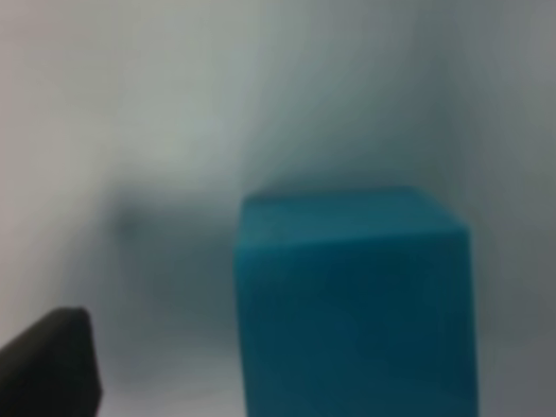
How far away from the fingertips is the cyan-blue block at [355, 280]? It measures 0.02 m.
